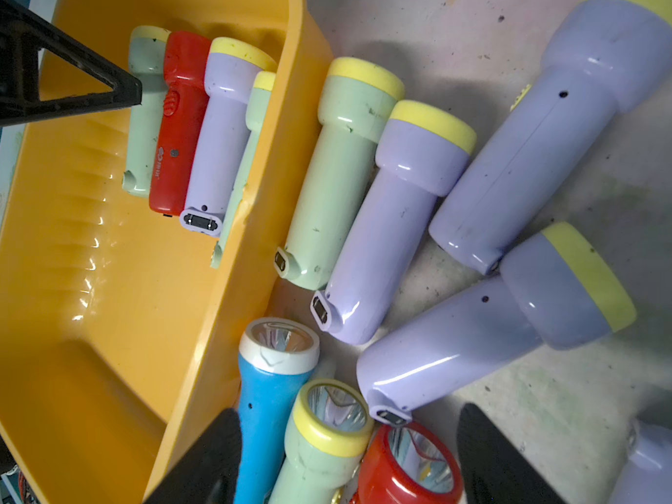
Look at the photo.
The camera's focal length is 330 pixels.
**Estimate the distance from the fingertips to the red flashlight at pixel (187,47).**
I estimate 0.240 metres.

